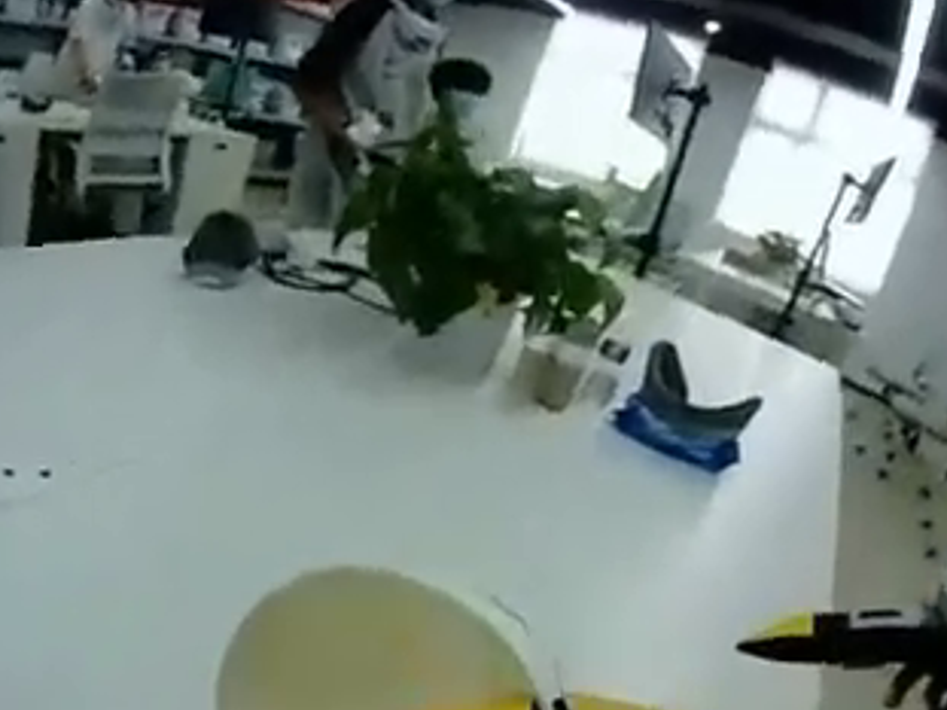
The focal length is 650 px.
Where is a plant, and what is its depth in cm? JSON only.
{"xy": [464, 239], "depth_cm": 73.2}
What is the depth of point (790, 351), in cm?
182.7
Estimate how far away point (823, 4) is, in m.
3.81
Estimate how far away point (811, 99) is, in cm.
482.4
